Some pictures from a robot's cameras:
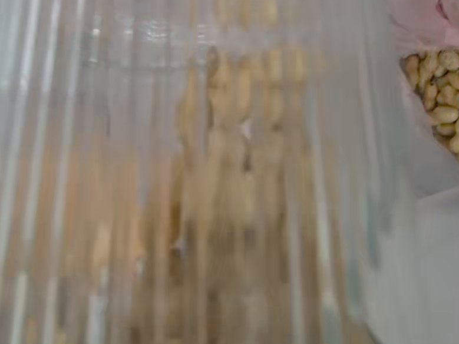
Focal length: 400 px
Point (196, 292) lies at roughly 0.05 m from the camera.
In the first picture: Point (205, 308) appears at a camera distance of 0.05 m.
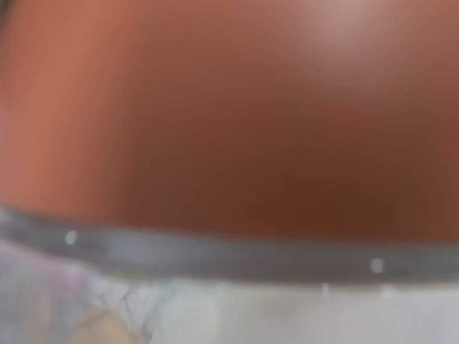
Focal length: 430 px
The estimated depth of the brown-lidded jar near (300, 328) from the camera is 0.06 m.
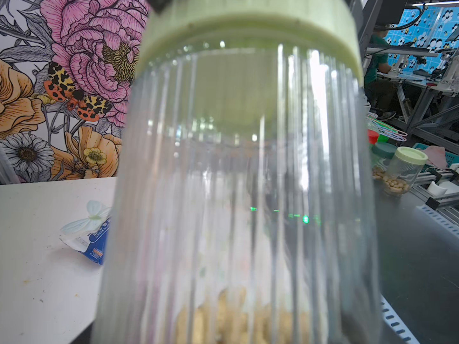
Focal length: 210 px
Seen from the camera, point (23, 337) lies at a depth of 0.34 m.
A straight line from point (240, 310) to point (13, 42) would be 0.76 m long.
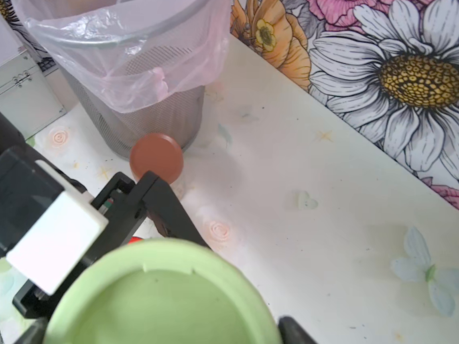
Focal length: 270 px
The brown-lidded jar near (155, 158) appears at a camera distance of 0.39 m.
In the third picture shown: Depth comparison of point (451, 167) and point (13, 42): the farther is point (451, 167).
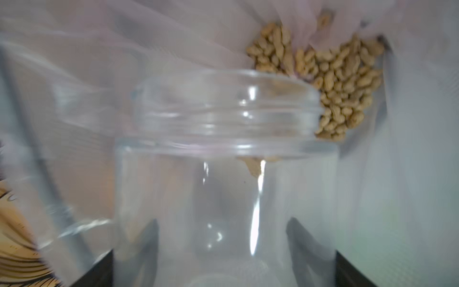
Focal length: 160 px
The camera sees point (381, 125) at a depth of 0.23 m.
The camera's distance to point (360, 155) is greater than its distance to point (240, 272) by 0.12 m.
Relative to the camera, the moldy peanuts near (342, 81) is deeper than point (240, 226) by 0.08 m.
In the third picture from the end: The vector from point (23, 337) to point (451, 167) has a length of 1.21 m.
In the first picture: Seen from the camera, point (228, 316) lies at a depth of 0.05 m.
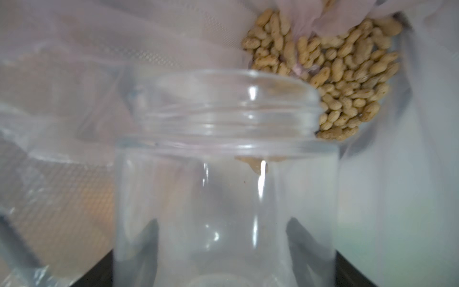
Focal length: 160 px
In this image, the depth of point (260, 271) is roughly 0.06 m.
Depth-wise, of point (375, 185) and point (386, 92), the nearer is point (386, 92).
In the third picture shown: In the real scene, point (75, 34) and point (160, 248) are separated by 0.68 m, point to point.
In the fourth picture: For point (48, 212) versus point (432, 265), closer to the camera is point (48, 212).
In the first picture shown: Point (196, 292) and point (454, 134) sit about 0.39 m from each other.
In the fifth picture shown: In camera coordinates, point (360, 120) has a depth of 0.24 m.
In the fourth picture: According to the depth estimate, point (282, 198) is 0.51 m from the camera.
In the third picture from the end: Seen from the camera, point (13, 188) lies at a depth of 0.08 m.
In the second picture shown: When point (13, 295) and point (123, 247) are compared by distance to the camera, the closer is point (123, 247).
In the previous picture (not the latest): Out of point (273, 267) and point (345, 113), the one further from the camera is point (345, 113).
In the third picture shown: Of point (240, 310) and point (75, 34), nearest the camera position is point (240, 310).
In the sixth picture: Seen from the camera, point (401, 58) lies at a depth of 0.18 m.
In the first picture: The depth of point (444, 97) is 0.37 m.
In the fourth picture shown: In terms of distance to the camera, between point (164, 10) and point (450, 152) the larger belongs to point (450, 152).
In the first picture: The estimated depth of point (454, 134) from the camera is 0.38 m.
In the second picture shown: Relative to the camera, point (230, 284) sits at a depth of 0.07 m.
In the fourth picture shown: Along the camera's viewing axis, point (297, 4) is 0.53 m out.
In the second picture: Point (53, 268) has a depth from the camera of 0.10 m.
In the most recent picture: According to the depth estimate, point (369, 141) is 0.23 m from the camera.
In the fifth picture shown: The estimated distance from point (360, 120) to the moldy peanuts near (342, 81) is 0.06 m.
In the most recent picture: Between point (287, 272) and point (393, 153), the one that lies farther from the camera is point (393, 153).
